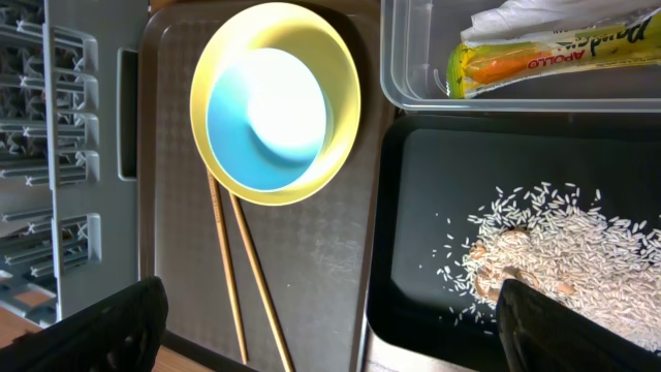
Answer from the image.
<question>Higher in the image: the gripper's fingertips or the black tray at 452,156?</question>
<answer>the black tray at 452,156</answer>
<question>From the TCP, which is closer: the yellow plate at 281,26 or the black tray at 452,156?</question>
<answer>the black tray</answer>
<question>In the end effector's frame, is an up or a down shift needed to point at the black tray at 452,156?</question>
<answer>down</answer>
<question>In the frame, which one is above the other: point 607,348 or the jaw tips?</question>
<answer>the jaw tips</answer>
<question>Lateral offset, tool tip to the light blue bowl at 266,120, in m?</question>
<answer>left 0.062 m</answer>
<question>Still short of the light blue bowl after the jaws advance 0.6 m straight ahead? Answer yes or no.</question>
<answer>no</answer>
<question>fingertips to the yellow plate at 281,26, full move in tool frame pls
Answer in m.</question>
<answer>left 0.045 m, up 0.076 m and forward 0.271 m</answer>
